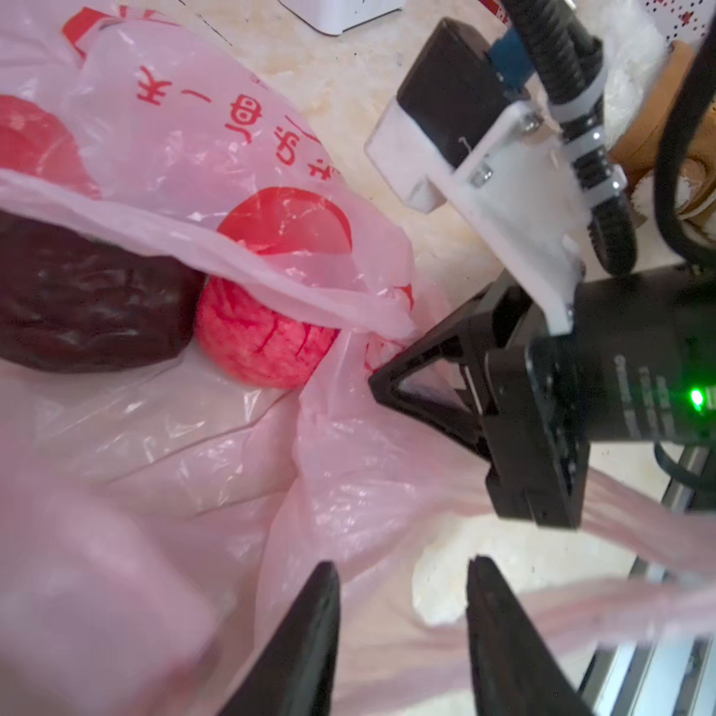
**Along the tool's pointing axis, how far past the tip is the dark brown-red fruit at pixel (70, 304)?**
7.4 centimetres

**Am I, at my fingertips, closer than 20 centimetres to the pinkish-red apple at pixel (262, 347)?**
yes

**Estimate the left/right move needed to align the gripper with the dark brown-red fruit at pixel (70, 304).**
left by 11.8 centimetres

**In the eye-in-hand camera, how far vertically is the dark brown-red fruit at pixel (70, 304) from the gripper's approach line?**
up by 3.8 centimetres

